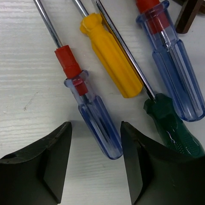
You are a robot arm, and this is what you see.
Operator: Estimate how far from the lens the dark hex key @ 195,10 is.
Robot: About 12.3 cm from the camera.
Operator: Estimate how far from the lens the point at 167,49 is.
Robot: About 12.5 cm from the camera.
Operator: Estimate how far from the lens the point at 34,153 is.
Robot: About 7.6 cm from the camera.
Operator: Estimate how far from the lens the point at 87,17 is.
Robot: About 11.6 cm from the camera.
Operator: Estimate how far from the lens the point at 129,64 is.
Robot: About 13.0 cm from the camera.
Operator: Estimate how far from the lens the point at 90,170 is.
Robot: About 16.8 cm from the camera.
